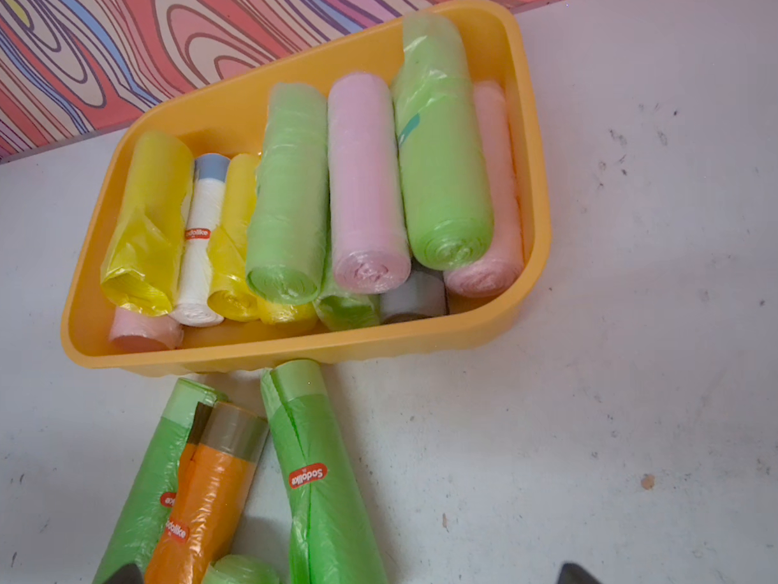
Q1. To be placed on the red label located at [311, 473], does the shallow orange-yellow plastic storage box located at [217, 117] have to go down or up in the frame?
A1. Down

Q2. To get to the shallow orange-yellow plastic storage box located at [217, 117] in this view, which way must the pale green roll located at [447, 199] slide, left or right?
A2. Left

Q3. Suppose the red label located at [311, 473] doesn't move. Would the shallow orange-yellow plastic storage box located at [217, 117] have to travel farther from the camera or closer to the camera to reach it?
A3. Closer

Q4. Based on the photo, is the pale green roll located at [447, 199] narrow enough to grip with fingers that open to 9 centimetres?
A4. Yes

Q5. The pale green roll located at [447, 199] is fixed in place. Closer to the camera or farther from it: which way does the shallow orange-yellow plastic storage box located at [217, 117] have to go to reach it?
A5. Closer

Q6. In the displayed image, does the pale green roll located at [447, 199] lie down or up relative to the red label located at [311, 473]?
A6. Up

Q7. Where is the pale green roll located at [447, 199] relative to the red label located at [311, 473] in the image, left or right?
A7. Right

